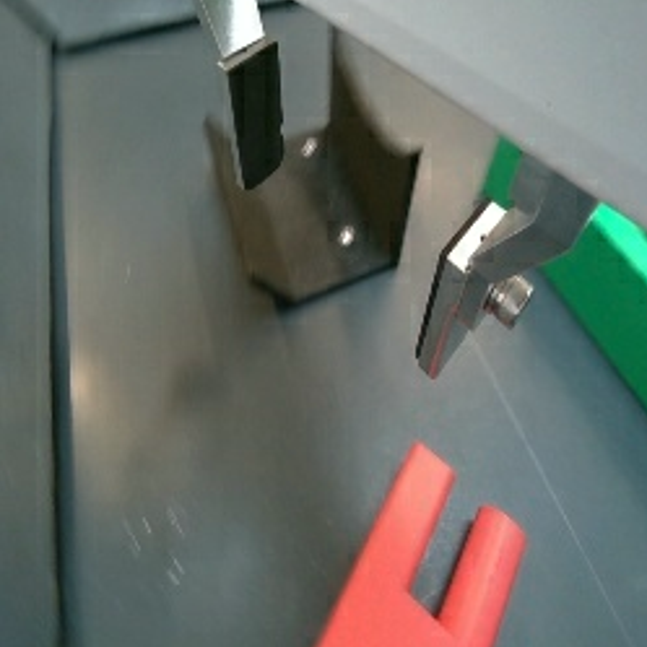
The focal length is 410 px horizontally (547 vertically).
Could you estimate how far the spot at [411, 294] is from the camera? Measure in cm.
27.5 centimetres
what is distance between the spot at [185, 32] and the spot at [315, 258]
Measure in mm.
267 millimetres
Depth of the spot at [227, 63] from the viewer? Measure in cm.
14.2 centimetres
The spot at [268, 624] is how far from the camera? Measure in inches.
7.5 inches
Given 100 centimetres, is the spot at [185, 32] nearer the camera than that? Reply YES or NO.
YES
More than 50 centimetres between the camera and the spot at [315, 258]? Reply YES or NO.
NO
